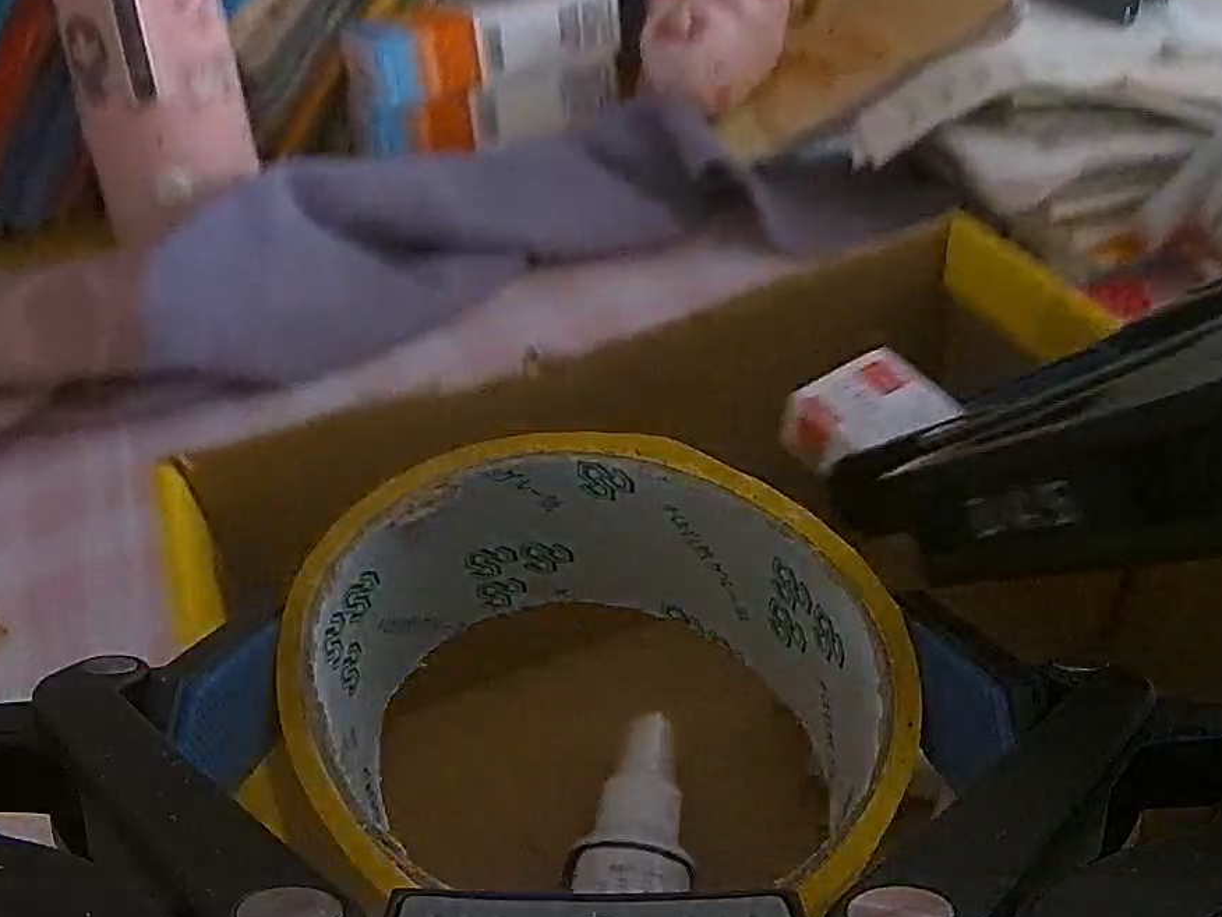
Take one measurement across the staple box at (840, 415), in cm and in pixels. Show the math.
True span: about 3.6 cm
Edges: (782, 441), (926, 378)
Span in the image = sqrt((926 - 782)^2 + (441 - 378)^2) = 157 px
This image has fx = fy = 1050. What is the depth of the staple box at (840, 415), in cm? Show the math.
Distance from the camera = focal length * true span / span in the image = 1050 * 3.6 / 157 = 24.1 cm
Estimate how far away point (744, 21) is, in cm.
55.5
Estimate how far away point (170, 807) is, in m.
0.070
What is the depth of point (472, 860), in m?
0.272
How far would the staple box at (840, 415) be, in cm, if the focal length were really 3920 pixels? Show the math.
Distance from the camera = focal length * true span / span in the image = 3920 * 3.6 / 157 = 89.9 cm
